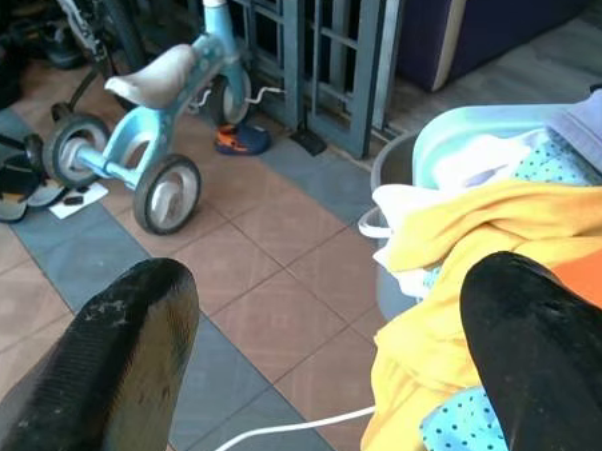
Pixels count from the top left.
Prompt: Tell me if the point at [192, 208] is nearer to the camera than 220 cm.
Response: Yes

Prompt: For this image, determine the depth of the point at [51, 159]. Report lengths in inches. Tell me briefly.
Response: The point at [51, 159] appears at a camera distance of 45.5 in.

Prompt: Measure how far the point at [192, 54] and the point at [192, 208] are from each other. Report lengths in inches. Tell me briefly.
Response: The point at [192, 208] lies at a distance from the point at [192, 54] of about 13.0 in.

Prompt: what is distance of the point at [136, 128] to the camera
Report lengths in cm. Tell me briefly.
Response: The z-distance from the camera to the point at [136, 128] is 117.4 cm.

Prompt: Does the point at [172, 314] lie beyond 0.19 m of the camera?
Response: No

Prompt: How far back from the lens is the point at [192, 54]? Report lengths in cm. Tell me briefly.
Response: From the lens, the point at [192, 54] is about 117.5 cm away.

